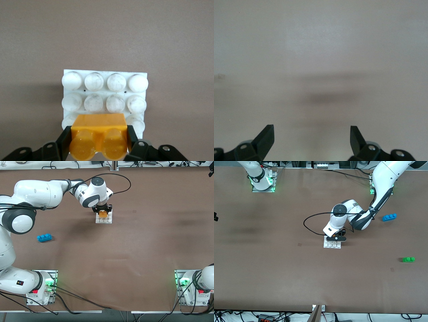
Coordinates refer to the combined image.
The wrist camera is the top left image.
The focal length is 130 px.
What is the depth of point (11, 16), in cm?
19.1
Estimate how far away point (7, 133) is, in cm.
20.9
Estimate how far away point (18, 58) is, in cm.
19.7
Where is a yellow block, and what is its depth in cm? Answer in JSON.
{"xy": [99, 134], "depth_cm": 13.7}
